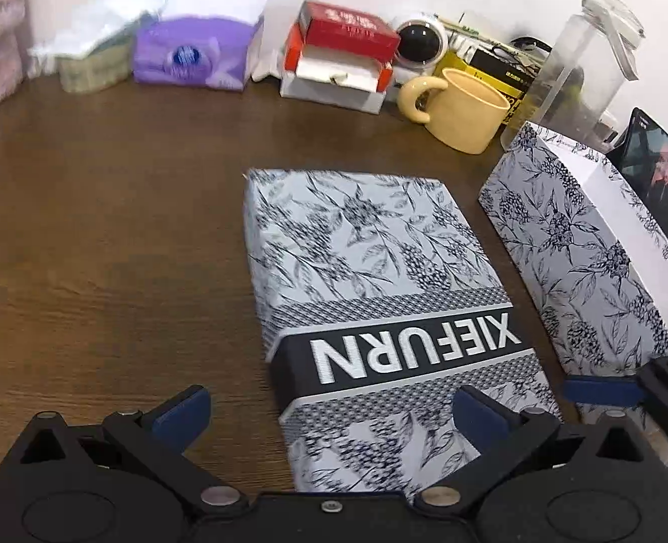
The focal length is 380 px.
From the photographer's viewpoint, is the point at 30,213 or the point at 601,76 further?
the point at 601,76

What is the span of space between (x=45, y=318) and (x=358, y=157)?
0.304 meters

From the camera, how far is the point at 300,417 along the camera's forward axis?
15.8cm

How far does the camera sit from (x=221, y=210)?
0.891ft

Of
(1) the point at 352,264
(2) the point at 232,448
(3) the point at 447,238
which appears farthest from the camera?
(3) the point at 447,238

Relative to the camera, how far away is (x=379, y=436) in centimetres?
16.2

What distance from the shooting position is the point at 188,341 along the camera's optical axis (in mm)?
205

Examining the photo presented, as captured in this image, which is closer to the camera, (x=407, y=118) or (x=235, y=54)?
(x=235, y=54)

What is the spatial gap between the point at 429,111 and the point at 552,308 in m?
0.282

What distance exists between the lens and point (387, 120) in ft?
1.398

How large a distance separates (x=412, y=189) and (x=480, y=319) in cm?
11.5

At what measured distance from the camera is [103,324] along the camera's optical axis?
194mm

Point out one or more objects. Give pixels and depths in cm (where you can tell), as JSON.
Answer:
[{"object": "clear jug", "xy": [584, 60]}, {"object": "yellow mug", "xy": [465, 108], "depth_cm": 39.2}, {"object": "brown table", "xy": [85, 247], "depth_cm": 22.2}, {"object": "floral box lid", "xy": [382, 307], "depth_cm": 20.8}, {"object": "phone", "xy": [657, 166]}, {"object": "matching open box", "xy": [589, 262], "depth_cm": 24.5}]

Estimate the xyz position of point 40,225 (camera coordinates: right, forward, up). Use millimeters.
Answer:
(-222, 220, 39)

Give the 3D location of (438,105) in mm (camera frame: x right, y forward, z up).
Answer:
(126, 415, 203)

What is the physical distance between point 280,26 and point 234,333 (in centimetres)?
41.3

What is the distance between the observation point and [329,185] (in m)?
0.259

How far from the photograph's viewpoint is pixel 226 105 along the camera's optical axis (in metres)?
0.362
